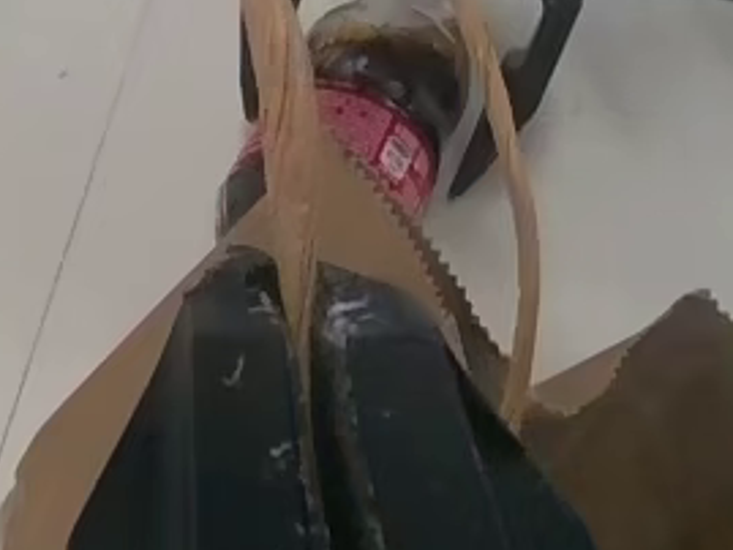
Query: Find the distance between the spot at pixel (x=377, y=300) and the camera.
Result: The depth of the spot at pixel (x=377, y=300) is 3in.
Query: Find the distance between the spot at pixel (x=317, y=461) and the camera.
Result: The depth of the spot at pixel (x=317, y=461) is 3in.
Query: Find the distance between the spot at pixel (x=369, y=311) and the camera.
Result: The depth of the spot at pixel (x=369, y=311) is 3in.
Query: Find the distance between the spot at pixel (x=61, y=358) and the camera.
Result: The depth of the spot at pixel (x=61, y=358) is 14in.
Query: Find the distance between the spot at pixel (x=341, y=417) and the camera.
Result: The depth of the spot at pixel (x=341, y=417) is 3in.
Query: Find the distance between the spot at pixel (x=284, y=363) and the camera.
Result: The depth of the spot at pixel (x=284, y=363) is 3in.
